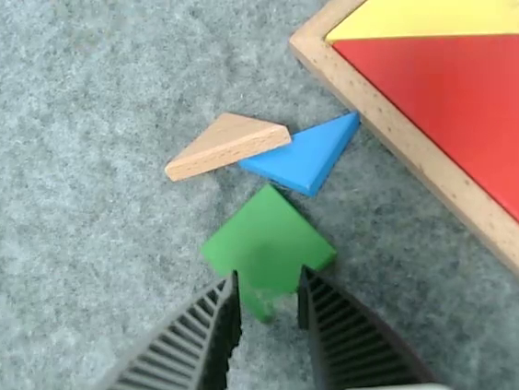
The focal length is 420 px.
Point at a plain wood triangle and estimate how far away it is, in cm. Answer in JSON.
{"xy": [226, 142], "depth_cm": 13.9}
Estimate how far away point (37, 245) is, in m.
0.163
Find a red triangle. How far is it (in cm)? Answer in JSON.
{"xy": [456, 110], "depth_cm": 13.1}
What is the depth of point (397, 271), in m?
0.133
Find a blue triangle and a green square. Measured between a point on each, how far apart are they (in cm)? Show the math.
Blue triangle: at (305, 152), depth ~ 13.7 cm
Green square: at (269, 240), depth ~ 13.7 cm
Gap across the image ~ 3.1 cm
Depth gap = 13.7 - 13.7 = 0.0 cm
Distance = sqrt(gap across the image**2 + depth gap**2) = sqrt(3.1**2 + 0.0**2) = 3.1 cm
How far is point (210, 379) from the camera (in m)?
0.091
